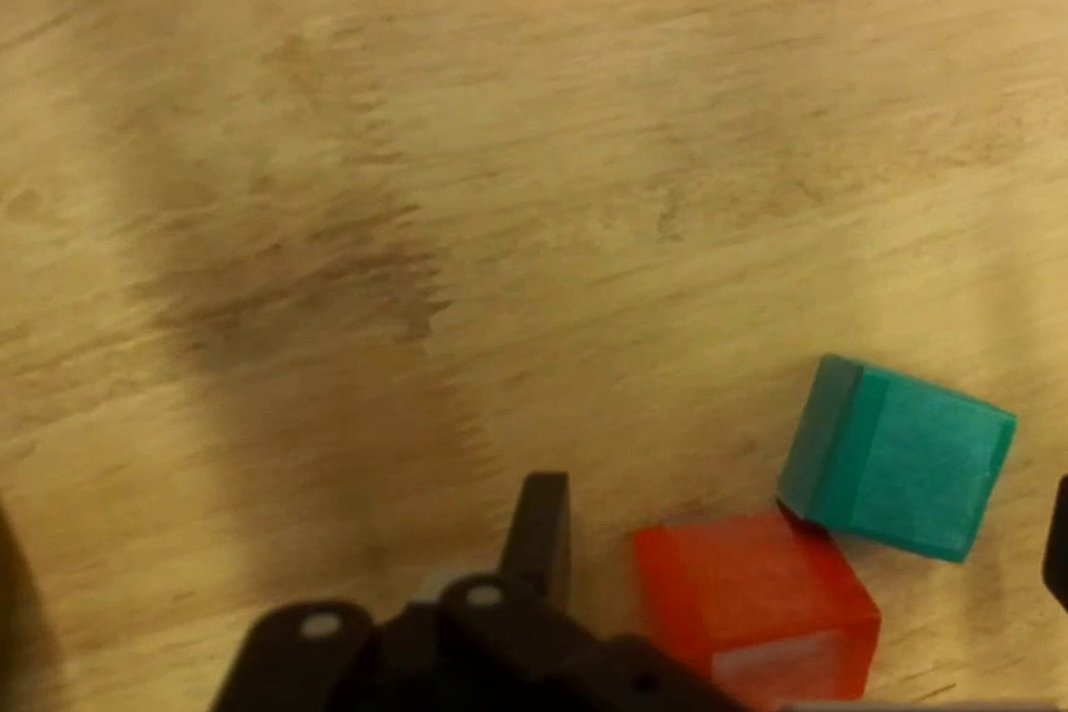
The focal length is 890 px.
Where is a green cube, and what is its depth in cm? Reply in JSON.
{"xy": [900, 442], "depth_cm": 17.4}
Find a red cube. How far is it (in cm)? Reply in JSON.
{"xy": [760, 610], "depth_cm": 16.5}
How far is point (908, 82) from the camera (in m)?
0.190
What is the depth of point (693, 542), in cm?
18.5
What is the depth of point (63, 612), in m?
0.188
